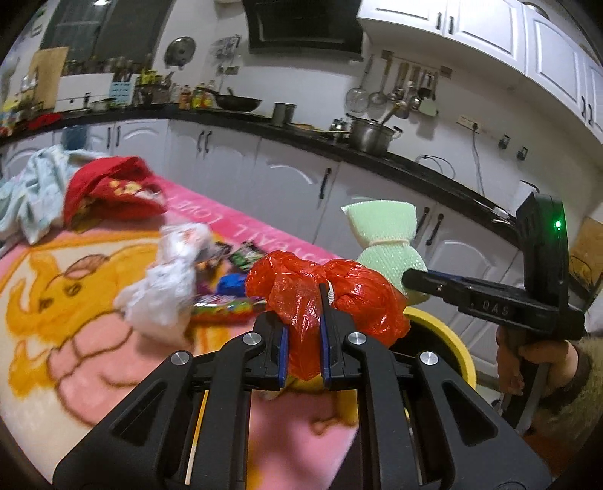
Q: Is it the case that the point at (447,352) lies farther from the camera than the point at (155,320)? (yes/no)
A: Yes.
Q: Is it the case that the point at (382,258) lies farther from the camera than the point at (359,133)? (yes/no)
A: No.
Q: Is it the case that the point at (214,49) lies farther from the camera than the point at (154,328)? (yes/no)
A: Yes.
